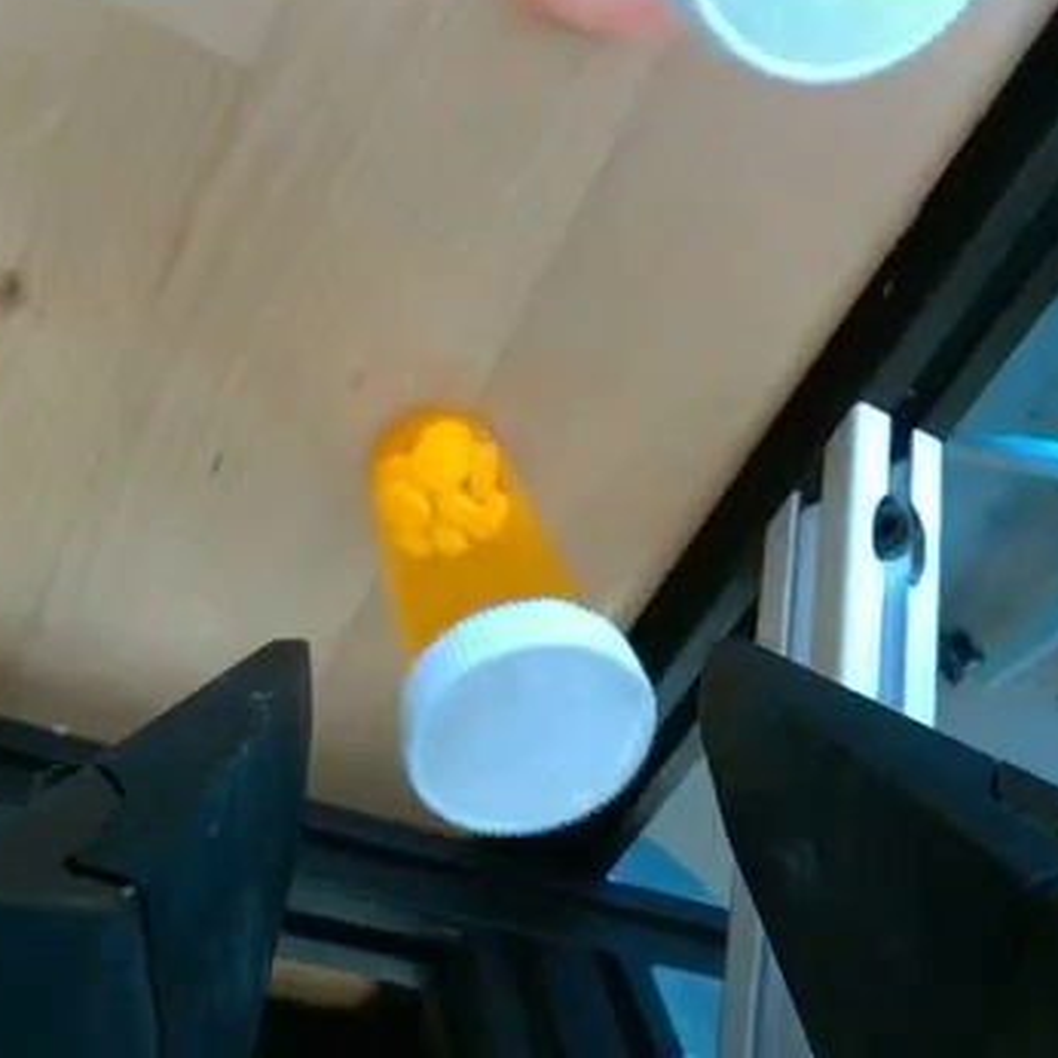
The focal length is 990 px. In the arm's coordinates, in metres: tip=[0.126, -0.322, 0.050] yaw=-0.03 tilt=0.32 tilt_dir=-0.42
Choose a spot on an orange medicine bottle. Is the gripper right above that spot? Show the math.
Orange medicine bottle: pixel (527, 689)
Going straight down, the gripper lands at: (493, 691)
Error right in the image ≈ 0.001 m
Error up in the image ≈ 0.006 m
Image right, in the arm's axes = (cos(yaw), sin(yaw)) = (cos(-0.03), sin(-0.03)) = (1.000, -0.030)
Image up, in the arm's axes = (-sin(yaw), cos(yaw)) = (0.030, 1.000)
Move = error right · image right + error up · image up = 0.001 · (1.000, -0.030) + 0.006 · (0.030, 1.000) = (0.001, 0.006) m
Target = tip + move = (0.126, -0.322) + (0.001, 0.006) = (0.127, -0.316) m
Distance to move = √(0.001² + 0.006²) = 0.006 m
Lined up (within 0.02 m)? 0.006 < 0.02, so yes
